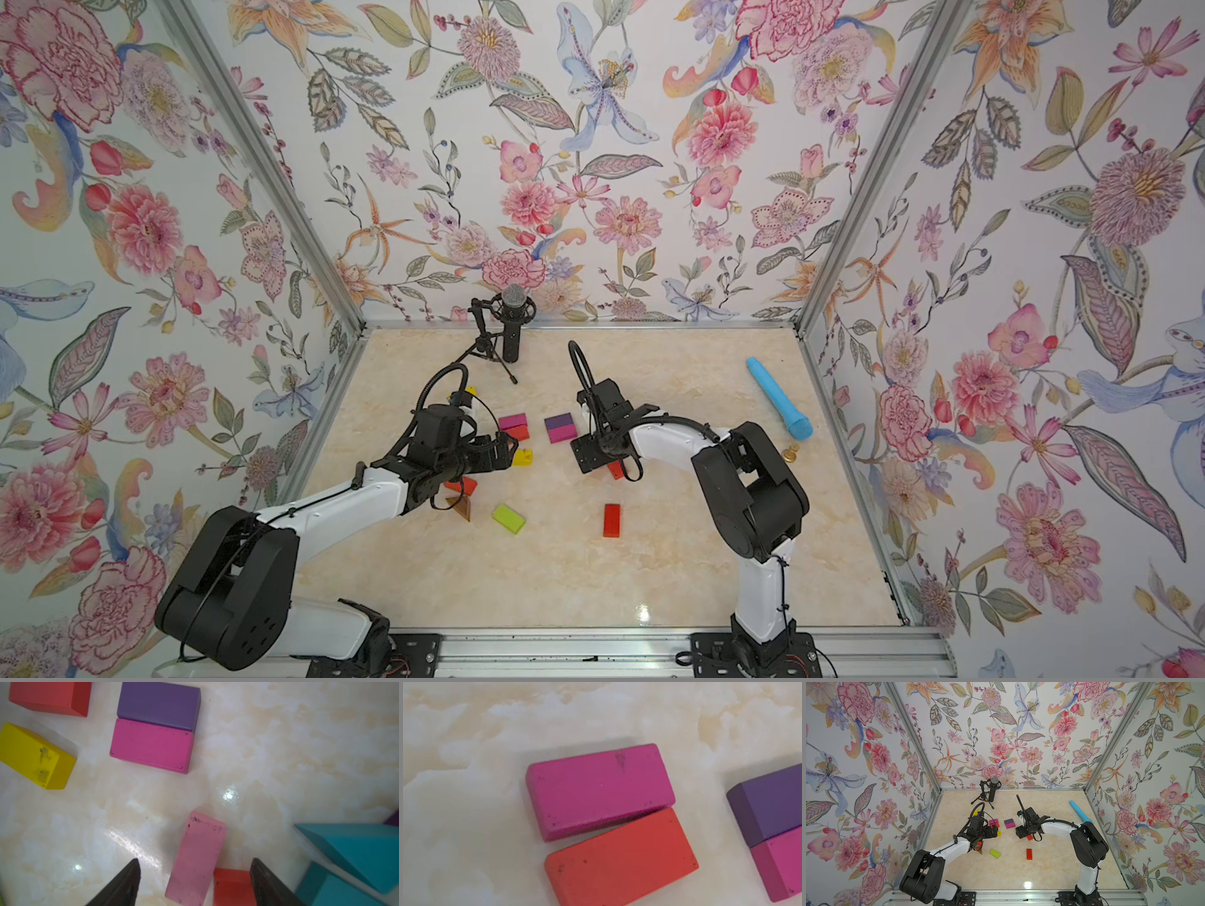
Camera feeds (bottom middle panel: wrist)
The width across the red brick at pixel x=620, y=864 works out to 2.9cm.
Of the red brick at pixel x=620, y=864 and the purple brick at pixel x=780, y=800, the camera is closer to the red brick.
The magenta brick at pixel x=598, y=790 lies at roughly 17.4cm from the camera.
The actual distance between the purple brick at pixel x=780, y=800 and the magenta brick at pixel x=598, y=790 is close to 9.4cm.
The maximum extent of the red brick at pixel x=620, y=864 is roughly 6.1cm.
